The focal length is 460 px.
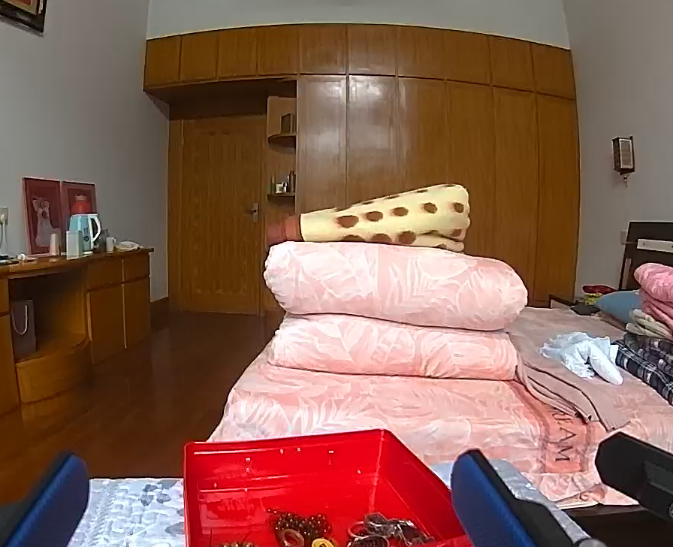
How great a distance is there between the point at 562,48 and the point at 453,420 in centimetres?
385.7

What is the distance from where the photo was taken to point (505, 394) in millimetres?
1054

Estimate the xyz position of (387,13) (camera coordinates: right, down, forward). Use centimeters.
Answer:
(49.5, -221.6, 349.4)

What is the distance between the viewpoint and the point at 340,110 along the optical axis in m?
3.56

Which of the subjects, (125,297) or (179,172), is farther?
(179,172)

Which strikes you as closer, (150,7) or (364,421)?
(364,421)

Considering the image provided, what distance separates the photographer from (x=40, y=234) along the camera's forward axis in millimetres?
2342

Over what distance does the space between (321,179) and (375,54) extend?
1.17m

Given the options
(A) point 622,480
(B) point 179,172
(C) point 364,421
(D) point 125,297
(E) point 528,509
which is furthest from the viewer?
(B) point 179,172

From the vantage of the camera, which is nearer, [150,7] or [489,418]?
[489,418]

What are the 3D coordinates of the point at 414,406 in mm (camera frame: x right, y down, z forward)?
(174, 283, 970)

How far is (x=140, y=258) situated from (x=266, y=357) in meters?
1.97

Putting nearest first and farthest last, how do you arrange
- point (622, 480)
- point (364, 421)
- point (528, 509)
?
point (528, 509), point (622, 480), point (364, 421)

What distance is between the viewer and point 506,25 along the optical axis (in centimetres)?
343.8

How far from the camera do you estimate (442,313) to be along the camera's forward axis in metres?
1.10

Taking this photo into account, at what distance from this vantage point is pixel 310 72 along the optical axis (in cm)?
354.3

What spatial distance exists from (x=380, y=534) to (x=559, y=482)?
68.3 centimetres

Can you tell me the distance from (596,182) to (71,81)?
387.5 cm

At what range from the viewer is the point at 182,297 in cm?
427.4

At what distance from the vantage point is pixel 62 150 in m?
2.55

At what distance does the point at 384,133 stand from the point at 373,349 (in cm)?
279.1

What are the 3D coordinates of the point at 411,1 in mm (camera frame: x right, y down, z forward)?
(720, -2356, 3471)

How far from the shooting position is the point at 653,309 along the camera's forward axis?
1.17 metres
